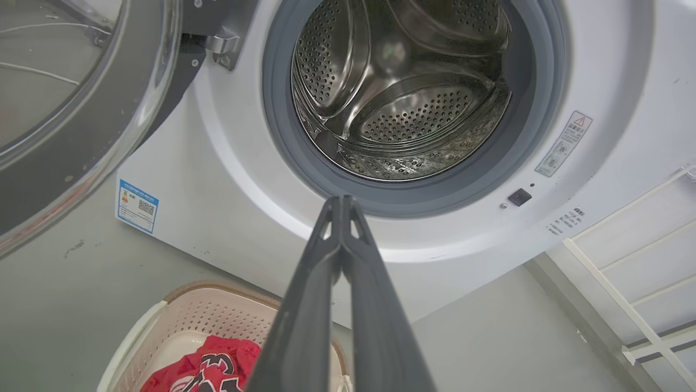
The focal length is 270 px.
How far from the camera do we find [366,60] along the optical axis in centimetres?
63.8

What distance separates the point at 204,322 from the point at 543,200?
54.8cm

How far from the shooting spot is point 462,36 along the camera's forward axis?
0.591 meters

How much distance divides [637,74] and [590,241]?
189.4 cm

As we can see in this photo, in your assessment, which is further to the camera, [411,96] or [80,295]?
[411,96]

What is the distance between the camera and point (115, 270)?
462 mm

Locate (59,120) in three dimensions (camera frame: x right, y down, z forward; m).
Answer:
(-0.205, -0.050, 0.183)

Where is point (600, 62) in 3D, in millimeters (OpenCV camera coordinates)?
(257, -129, 259)

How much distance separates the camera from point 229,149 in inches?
15.11

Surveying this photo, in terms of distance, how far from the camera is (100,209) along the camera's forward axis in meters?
0.508

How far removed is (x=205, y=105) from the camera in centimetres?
34.1

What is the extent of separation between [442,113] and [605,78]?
442 mm

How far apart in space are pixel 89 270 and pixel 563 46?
0.732m

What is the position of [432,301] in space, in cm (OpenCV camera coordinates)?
(16.2, 21.2, 50.4)

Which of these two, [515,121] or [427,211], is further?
[427,211]

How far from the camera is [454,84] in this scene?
65.6 cm

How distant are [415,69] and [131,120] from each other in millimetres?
615

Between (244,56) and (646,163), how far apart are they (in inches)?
18.93

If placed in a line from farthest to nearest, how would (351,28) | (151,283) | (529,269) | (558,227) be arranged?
(529,269) > (351,28) > (151,283) > (558,227)

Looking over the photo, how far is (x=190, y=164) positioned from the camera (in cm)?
38.8

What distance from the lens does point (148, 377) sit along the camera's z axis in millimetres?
380

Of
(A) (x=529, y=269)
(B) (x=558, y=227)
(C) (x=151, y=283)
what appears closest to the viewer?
(B) (x=558, y=227)
